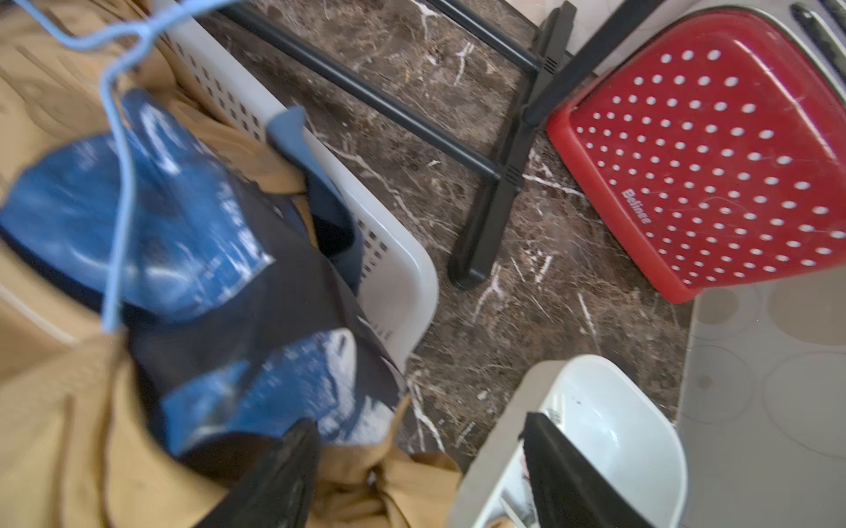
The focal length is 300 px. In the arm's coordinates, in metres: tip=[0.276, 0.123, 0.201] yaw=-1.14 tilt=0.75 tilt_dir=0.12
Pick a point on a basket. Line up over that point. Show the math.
Basket: pixel (398, 292)
Where the gripper would land: (395, 401)
Error right in the picture ≈ 0.011 m
Error up in the picture ≈ 0.057 m
Picture right, in the arm's axes = (cos(yaw), sin(yaw)) = (cos(-1.14), sin(-1.14)) = (0.418, -0.909)
Picture up, in the arm's axes = (-sin(yaw), cos(yaw)) = (0.909, 0.418)
Move = error right * picture right + error up * picture up = 0.011 * (0.418, -0.909) + 0.057 * (0.909, 0.418) = (0.056, 0.014) m
Target = tip + move = (0.276, 0.123) + (0.056, 0.014) = (0.332, 0.137) m
Distance to move = sqrt(0.056^2 + 0.014^2) = 0.058 m
Lined up before moving (within 0.02 m)? 0.058 >= 0.02, so no
